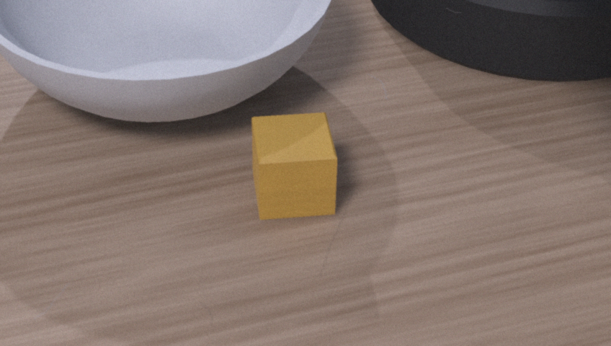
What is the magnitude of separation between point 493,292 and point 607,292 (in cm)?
3.5

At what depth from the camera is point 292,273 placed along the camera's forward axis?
332 mm

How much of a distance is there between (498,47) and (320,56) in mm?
70

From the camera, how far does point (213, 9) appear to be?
0.439m

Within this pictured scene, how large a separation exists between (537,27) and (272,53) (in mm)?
106

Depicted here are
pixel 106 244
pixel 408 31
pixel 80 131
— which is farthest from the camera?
pixel 408 31

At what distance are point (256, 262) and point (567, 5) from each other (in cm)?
15.3

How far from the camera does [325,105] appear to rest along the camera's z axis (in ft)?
1.317

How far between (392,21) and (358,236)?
0.405 feet

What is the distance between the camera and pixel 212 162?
374mm

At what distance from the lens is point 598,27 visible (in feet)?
1.303

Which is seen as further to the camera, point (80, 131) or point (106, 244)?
point (80, 131)

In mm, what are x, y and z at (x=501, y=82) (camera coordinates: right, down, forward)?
(75, -35, 415)

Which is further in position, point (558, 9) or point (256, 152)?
point (558, 9)

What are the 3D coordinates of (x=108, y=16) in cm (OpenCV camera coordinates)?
(-7.9, -6.3, 43.5)

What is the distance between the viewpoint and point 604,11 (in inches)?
15.53

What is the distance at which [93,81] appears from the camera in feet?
1.130

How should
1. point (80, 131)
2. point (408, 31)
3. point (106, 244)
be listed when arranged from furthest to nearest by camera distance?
point (408, 31)
point (80, 131)
point (106, 244)

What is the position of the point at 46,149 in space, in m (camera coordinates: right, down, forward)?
(-0.091, -0.008, 0.378)

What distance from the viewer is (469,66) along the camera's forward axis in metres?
0.420

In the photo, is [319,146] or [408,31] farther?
[408,31]

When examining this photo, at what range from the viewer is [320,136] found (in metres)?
0.346

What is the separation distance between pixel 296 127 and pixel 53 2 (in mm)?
132
